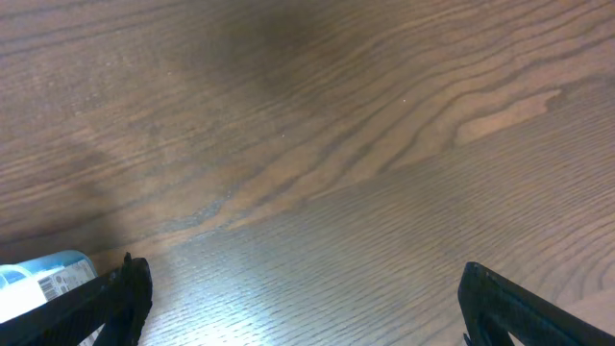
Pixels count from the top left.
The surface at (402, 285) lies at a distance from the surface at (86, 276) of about 262 millimetres.
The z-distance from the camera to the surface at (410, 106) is 287 millimetres.
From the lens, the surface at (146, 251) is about 260 millimetres away.
